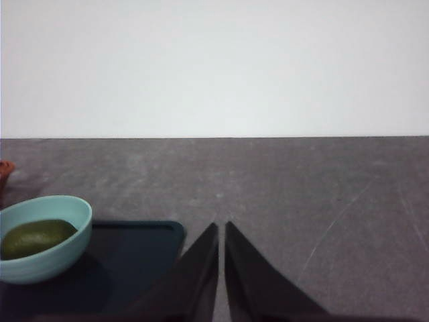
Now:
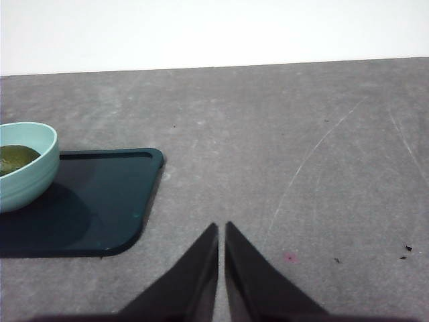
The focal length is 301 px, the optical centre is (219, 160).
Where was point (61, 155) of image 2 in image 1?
[92, 226]
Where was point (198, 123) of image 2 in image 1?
[217, 195]
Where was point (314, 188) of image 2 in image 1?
[328, 273]
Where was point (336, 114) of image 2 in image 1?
[349, 193]
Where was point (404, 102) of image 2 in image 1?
[414, 183]
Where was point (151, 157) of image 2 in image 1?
[172, 230]
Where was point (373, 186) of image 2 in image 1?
[385, 274]
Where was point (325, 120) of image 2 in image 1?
[338, 199]
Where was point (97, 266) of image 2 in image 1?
out of view
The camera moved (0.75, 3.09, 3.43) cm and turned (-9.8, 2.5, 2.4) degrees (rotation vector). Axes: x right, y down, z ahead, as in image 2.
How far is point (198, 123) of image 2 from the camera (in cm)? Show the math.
Match in image 1: (217, 195)
Lens distortion: small
Without the rotation = (217, 195) rotated by (9.8, -2.5, -2.4) degrees = (204, 144)
Disparity in y = 144 - 123 = 21 px
Pixels from centre = 144 - 160 = -16 px
Depth = (focal length * move down - pixels from centre * move ahead) / disparity = (301 * 3.09 - (-16) * 3.43) / 21 = (930.09 - (-54.88)) / 21 = 984.97 / 21 = 46.9 cm
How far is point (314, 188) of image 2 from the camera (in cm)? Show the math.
Match in image 1: (328, 273)
Lens distortion: small
Without the rotation = (328, 273) rotated by (9.8, -2.5, -2.4) degrees = (312, 212)
Disparity in y = 212 - 188 = 24 px
Pixels from centre = 212 - 160 = 52 px
Depth = (focal length * move down - pixels from centre * move ahead) / disparity = (301 * 3.09 - 52 * 3.43) / 24 = (930.09 - 178.36) / 24 = 751.73 / 24 = 31.3 cm
